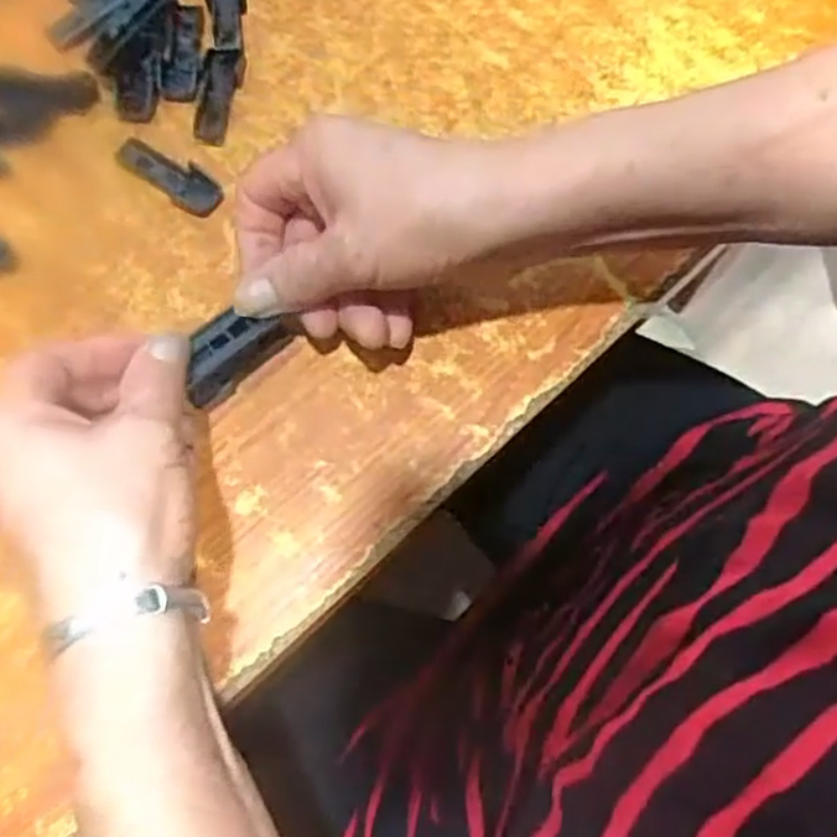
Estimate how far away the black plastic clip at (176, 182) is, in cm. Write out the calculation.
Opposite edges: (125, 141), (217, 208)
Actual size ≈ 5.2 cm
Size in pixels = √((217 − 125)² + (208 − 141)²) = 114 px
Focal length ≈ 860 px
Depth = focal length × actual size ÷ size in pixels = 860 × 5.2 ÷ 114 = 39.2 cm
